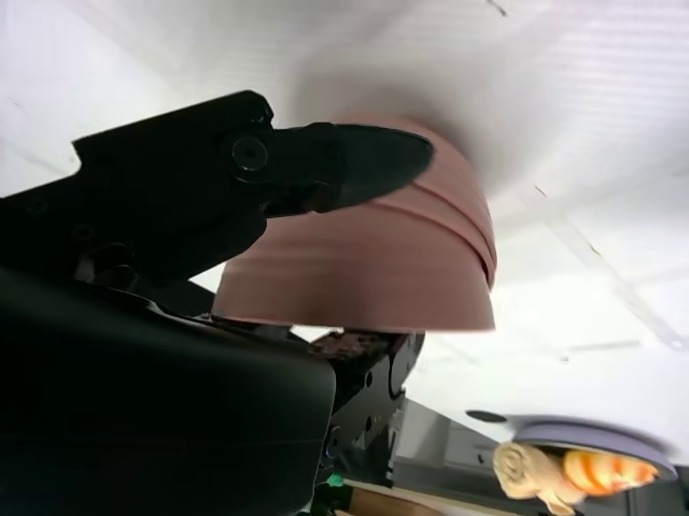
Give me the depth of the surface at column 649, row 56. Tell me briefly.
=> Somewhere near 5.9 in.
Compute the depth of the surface at column 249, row 65 in camera coordinates. Tell me briefly.
=> Close to 7.9 in.
Could you estimate how far the surface at column 354, row 314 is from the camera? Answer in a sentence.
=> The surface at column 354, row 314 sits about 5.1 in away.
The surface at column 628, row 230 and the surface at column 167, row 221: which one is nearer to the camera? Answer in a sentence.
=> It's the surface at column 167, row 221.
Is the surface at column 239, row 39 nearer than 10 in to the camera or not? (yes/no)
=> yes
Next, the distance between the surface at column 249, row 65 and the surface at column 354, row 314. Answer in a sentence.
=> That's roughly 5.5 in.
